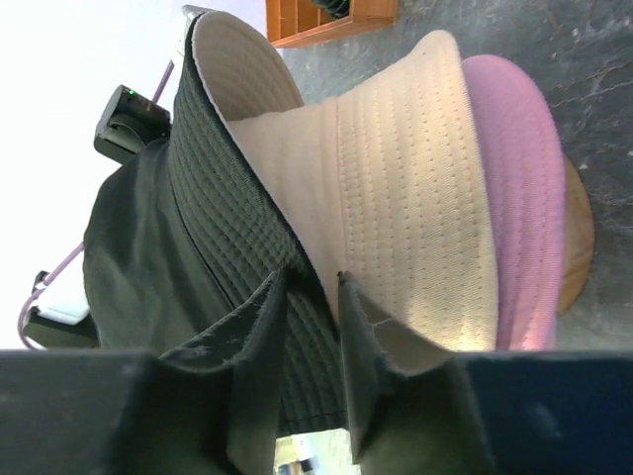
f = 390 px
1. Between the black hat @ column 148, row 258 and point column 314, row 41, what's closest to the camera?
black hat @ column 148, row 258
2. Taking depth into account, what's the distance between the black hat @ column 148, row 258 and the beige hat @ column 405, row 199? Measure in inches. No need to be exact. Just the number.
5
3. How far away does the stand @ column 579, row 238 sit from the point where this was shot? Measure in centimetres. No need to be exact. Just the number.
22
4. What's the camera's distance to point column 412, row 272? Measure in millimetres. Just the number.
149
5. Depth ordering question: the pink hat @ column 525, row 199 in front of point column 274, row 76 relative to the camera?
yes
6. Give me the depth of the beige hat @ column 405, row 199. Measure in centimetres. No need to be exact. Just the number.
15
